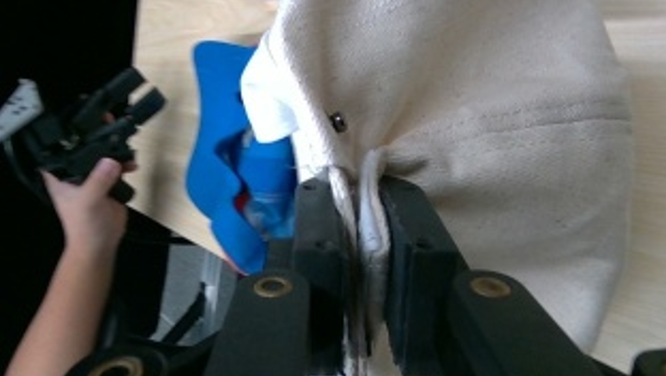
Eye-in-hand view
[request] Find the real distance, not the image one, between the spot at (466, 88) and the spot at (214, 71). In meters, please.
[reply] roughly 0.343m
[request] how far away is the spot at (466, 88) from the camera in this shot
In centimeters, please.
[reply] roughly 12.4cm
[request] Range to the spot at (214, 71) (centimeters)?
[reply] roughly 42.5cm
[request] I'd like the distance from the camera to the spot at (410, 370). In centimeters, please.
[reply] roughly 8.0cm
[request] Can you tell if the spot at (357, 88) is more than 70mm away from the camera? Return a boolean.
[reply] true
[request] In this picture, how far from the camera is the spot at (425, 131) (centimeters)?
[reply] roughly 11.9cm
